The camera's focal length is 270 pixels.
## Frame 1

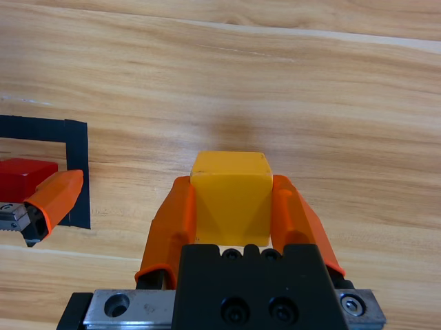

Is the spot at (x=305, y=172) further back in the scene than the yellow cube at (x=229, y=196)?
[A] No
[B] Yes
B
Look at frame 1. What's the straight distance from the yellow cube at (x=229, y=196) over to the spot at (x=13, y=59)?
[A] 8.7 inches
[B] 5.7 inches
A
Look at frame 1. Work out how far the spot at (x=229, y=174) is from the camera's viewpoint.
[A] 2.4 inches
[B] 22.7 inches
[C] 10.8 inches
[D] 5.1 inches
D
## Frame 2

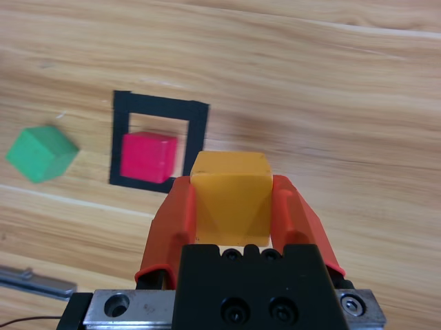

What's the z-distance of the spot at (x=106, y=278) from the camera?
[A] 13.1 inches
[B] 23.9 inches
A
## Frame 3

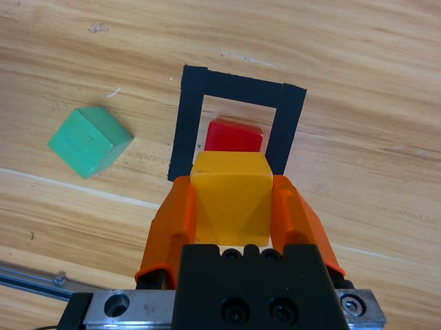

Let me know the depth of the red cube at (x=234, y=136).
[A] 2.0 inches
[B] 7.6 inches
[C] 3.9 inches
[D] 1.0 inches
B
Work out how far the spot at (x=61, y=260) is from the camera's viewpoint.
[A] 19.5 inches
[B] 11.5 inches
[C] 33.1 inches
B
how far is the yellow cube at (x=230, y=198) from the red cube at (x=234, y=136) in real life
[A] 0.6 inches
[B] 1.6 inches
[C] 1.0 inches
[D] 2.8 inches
D
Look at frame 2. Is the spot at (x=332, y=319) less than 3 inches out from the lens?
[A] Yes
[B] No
A
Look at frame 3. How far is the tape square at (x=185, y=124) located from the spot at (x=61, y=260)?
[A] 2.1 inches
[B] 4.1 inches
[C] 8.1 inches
C
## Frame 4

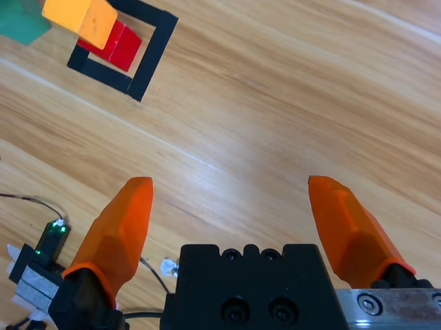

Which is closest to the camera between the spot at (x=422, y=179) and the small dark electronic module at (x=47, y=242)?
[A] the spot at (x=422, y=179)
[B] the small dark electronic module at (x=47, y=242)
A
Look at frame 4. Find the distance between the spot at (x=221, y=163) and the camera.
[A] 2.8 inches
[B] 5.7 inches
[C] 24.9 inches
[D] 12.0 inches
D
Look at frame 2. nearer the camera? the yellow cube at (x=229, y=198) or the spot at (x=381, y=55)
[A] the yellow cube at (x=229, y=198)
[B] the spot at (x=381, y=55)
A
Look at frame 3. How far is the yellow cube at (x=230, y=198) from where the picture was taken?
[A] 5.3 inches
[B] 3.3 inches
A
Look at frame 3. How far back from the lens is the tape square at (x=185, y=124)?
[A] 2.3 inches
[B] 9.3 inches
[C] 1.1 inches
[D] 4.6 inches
B
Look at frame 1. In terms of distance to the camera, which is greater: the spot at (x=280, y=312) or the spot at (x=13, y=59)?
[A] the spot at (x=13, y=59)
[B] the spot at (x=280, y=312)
A
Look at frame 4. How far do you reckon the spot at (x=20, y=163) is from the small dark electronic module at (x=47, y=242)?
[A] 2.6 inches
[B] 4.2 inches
B
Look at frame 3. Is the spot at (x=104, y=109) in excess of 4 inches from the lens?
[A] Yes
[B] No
A
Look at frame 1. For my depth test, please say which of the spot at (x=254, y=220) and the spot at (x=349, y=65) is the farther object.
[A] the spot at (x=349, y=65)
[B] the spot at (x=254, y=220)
A
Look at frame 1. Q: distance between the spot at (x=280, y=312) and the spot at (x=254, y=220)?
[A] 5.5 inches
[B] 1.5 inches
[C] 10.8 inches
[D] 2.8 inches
D
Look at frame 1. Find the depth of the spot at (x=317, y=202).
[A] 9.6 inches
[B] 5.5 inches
A
